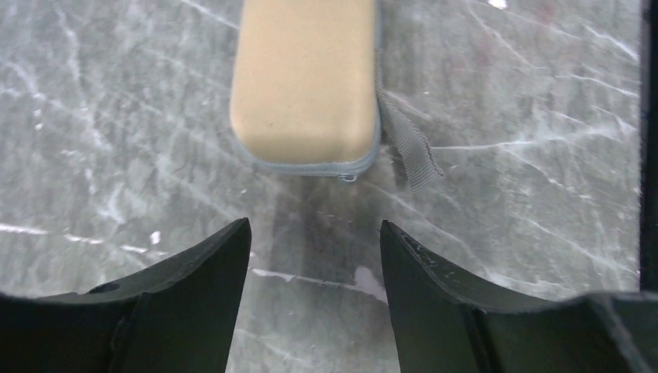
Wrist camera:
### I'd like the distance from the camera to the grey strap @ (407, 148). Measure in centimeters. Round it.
17 centimeters

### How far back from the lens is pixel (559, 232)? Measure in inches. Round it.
7 inches

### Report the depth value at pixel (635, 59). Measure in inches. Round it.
7 inches

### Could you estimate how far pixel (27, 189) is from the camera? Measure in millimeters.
219 millimeters

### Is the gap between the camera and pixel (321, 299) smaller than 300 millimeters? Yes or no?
yes

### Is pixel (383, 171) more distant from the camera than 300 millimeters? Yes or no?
no

